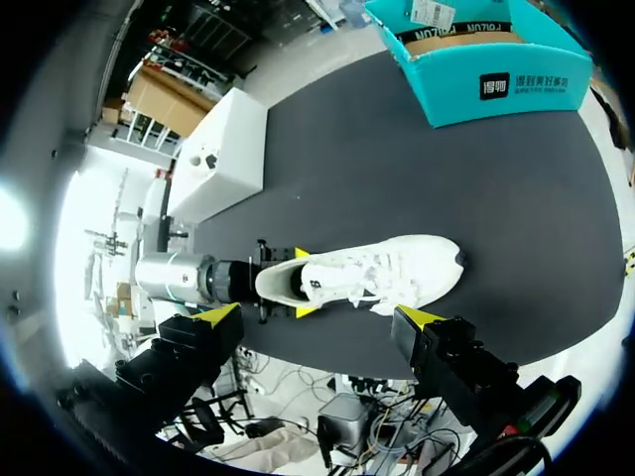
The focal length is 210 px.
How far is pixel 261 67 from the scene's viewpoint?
8.054ft

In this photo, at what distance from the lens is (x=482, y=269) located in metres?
0.226

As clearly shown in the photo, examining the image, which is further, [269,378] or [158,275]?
[269,378]

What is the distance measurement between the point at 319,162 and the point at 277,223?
0.162 meters

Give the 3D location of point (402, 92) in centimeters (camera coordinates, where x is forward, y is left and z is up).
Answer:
(33.0, -16.7, 28.5)

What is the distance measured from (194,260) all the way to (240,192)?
0.768 ft

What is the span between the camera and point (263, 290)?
296mm

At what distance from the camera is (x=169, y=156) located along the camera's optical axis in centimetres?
376.1

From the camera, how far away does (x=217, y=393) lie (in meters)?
1.329

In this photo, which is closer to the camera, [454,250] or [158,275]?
[454,250]

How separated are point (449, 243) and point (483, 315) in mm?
126

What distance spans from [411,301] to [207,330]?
22.5 cm

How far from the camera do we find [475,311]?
0.221m

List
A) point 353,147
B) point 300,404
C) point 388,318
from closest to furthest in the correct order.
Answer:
point 388,318 → point 353,147 → point 300,404

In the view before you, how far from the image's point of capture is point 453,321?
7.2cm

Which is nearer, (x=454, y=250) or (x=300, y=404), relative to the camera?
(x=454, y=250)

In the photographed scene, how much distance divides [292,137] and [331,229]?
0.885 feet

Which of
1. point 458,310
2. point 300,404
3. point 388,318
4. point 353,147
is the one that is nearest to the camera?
point 458,310

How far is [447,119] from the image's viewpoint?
0.261m

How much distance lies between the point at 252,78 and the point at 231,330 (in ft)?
11.799

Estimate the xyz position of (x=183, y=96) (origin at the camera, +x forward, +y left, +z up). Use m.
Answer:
(2.152, 2.044, 2.060)

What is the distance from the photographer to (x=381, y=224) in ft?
1.069

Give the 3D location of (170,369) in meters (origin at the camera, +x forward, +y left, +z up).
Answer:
(0.044, 0.048, -0.044)
